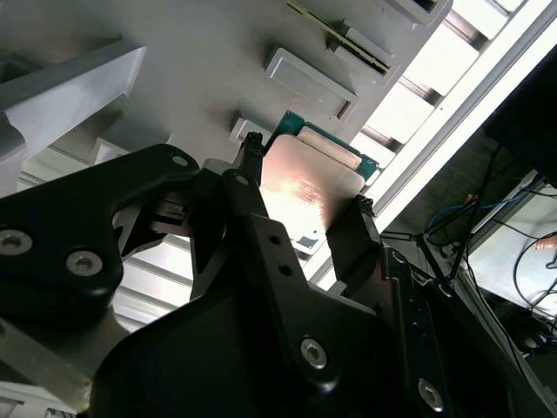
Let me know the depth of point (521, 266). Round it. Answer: Around 128 centimeters.
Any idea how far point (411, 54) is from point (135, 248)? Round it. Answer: Around 19 centimeters, point to point.
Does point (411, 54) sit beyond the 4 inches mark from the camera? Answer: yes
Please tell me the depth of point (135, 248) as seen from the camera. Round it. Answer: That's 10 centimeters.
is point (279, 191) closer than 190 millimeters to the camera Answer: yes
